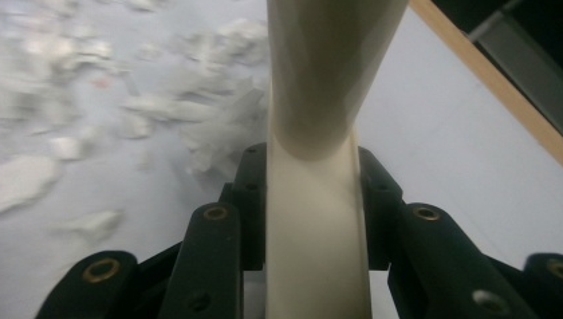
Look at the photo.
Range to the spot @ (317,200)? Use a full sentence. In camera coordinates, the spot @ (317,200) has a depth of 84 millimeters.
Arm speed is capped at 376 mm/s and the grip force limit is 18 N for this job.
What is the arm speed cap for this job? 376 mm/s
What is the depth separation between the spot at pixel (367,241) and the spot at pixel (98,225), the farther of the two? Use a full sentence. In this image, the spot at pixel (98,225) is behind the spot at pixel (367,241) by roughly 41 millimeters.
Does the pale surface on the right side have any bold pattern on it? No, it looks plain there, with no bold pattern.
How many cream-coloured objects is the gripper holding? It appears to be holding one cream-coloured object.
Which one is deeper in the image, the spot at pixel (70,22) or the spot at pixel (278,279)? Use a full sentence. Ranking the spot at pixel (278,279) and the spot at pixel (70,22) by depth, the farther comes out as the spot at pixel (70,22).
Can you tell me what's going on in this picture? A dark gripper holds a smooth cream-coloured object above a pale surface with white scraps scattered on the left.
